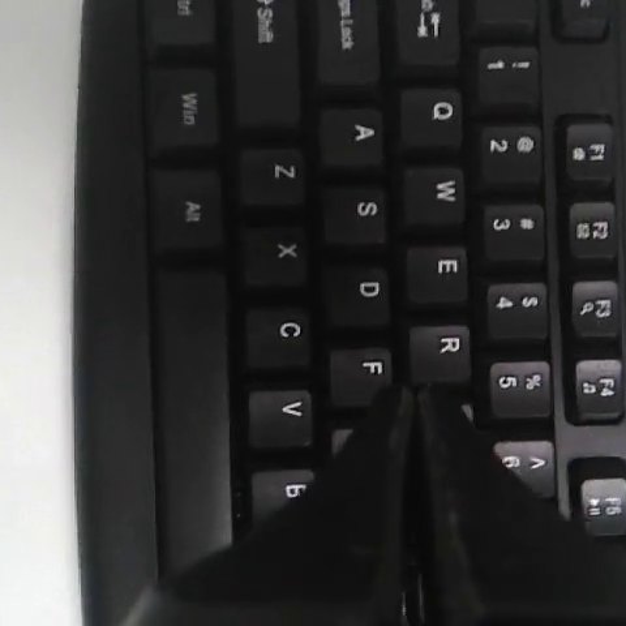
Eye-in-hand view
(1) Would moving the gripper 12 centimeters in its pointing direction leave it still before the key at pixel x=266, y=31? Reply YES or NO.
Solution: NO.
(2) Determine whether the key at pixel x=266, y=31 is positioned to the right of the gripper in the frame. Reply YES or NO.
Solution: NO.
